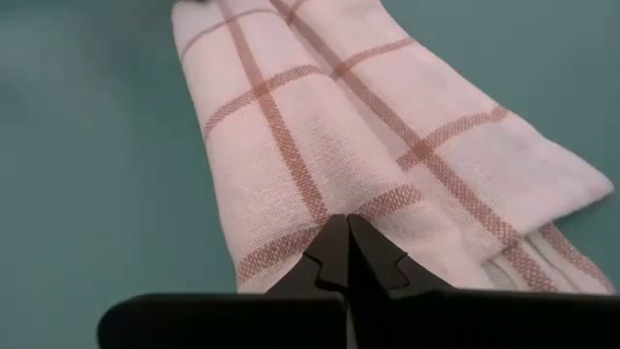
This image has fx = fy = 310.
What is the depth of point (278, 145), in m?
0.12
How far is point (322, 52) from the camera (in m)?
0.17
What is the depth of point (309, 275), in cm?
6.3
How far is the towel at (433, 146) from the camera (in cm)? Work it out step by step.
Physical span ≈ 14.6 cm
Opposite edges: (205, 146), (561, 147)
Span in pixels = √((561 - 205)² + (147 - 146)²) = 356 px
Depth = focal length · physical span / span in pixels = 310 · 14.6 / 356 = 12.7 cm
